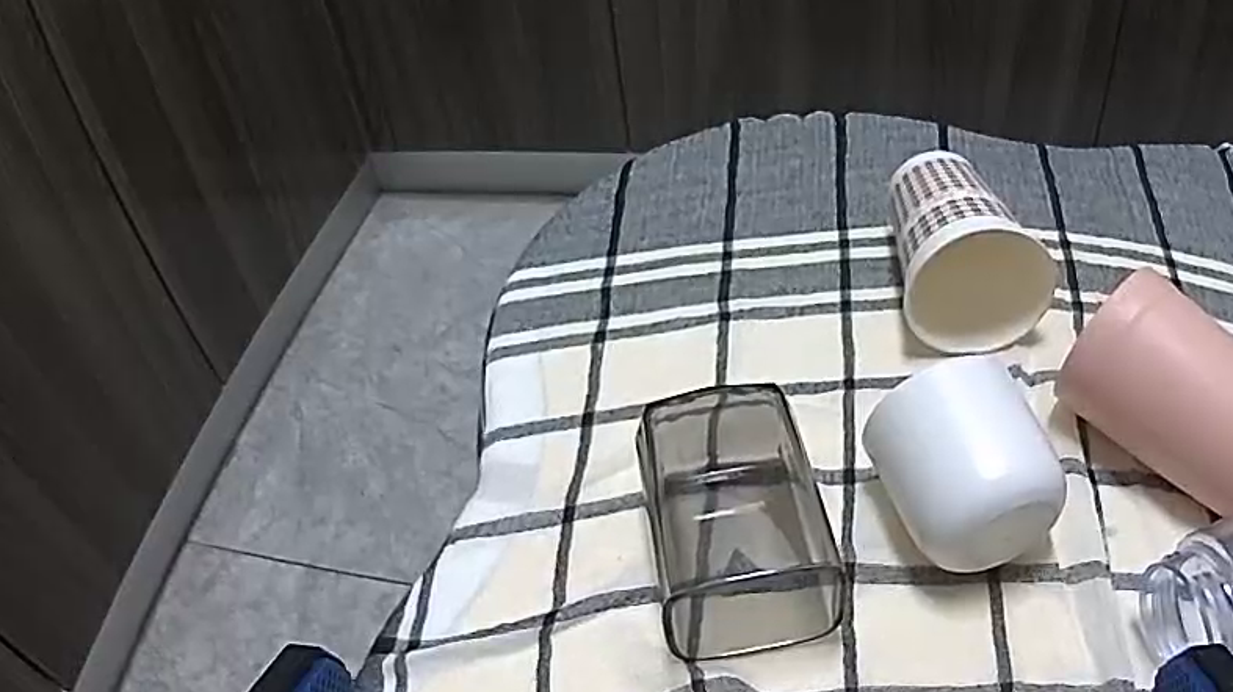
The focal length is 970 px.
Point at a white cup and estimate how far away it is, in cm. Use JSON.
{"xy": [964, 464], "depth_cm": 34.6}
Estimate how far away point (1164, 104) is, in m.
1.044
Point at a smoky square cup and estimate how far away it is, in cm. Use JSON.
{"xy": [738, 519], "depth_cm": 39.6}
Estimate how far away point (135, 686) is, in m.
0.834
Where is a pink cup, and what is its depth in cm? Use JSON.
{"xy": [1185, 387], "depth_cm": 36.7}
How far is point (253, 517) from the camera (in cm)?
98.2
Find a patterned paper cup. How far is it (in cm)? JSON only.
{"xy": [959, 277], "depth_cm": 43.0}
